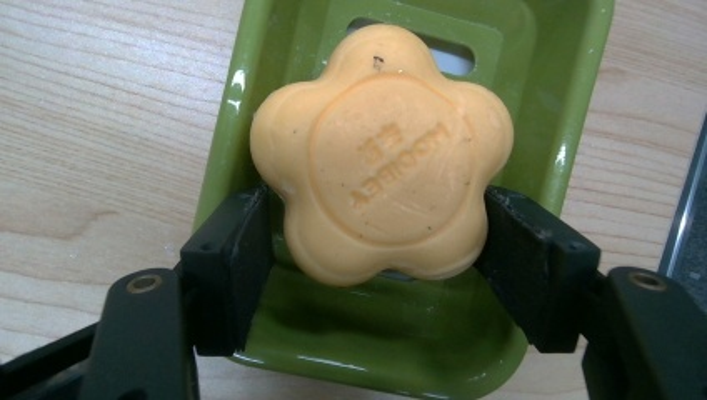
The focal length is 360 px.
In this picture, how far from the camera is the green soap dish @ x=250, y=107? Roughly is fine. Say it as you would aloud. Seventy-nine millimetres
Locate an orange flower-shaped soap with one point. x=382, y=154
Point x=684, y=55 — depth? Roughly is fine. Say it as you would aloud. One hundred thirty-four millimetres
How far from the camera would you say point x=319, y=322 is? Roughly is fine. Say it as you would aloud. One hundred ten millimetres
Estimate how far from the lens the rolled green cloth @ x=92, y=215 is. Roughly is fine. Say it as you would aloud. Not in the image
